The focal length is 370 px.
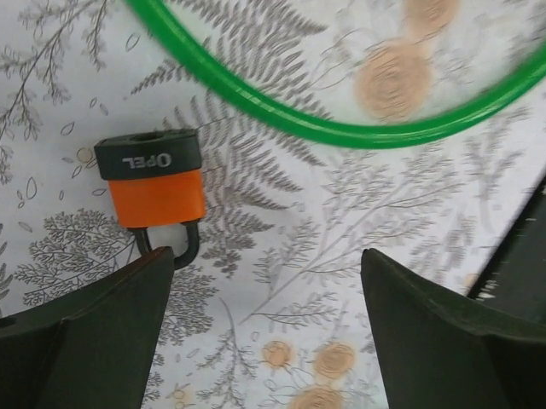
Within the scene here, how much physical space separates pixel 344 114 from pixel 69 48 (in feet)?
0.44

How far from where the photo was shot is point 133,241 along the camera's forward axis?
0.20 metres

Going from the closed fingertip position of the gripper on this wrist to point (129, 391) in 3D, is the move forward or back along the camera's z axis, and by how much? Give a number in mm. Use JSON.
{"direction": "back", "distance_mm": 46}

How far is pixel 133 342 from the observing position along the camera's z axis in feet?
0.34

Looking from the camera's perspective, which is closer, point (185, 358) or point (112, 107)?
point (112, 107)

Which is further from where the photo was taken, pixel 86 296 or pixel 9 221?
pixel 9 221

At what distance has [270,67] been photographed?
0.588 ft

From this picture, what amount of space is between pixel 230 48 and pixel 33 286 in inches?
6.39

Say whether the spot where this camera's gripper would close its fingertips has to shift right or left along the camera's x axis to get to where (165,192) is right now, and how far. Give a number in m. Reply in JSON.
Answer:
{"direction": "left", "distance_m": 0.047}

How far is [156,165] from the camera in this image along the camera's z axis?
0.533 ft

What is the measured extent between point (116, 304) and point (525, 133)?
228 mm

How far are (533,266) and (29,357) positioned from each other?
0.28 metres

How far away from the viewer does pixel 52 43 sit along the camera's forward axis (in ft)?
0.53

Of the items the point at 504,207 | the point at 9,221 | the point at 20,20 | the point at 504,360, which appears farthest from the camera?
the point at 504,207

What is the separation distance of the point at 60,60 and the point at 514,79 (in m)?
0.23

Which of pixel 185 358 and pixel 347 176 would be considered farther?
pixel 185 358

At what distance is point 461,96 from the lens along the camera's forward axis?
0.646ft

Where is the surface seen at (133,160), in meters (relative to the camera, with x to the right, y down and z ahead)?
(-0.061, -0.019, 0.161)

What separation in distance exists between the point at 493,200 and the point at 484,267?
0.05m

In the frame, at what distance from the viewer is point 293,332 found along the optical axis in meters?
0.23

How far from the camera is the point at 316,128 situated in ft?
0.60

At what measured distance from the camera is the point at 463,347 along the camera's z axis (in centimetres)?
7.0

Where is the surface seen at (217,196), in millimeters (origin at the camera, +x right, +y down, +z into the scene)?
(-29, -4, 195)

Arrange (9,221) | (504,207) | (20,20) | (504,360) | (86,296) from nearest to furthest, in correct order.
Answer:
(504,360) < (86,296) < (20,20) < (9,221) < (504,207)

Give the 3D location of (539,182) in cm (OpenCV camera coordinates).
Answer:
(16.2, -1.3, 22.1)

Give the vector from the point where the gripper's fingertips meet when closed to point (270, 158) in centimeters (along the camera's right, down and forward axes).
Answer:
(0.1, -4.5, 4.3)

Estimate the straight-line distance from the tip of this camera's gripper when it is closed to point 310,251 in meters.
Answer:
0.07
